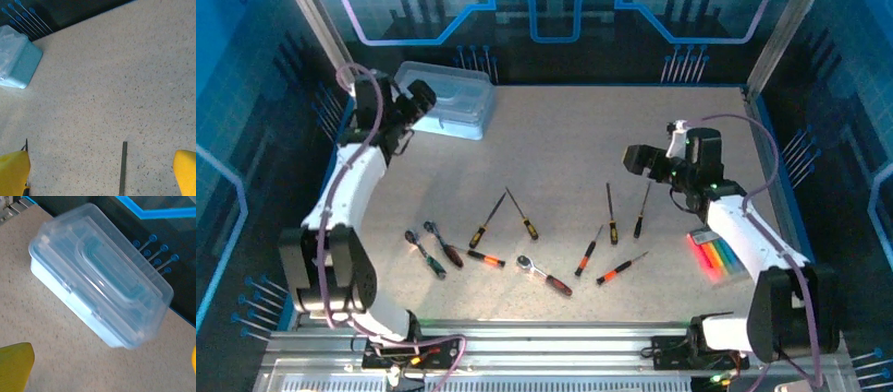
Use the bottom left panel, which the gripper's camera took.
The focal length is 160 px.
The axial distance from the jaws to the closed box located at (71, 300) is 0.170 meters.
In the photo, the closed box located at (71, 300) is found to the left of the gripper.
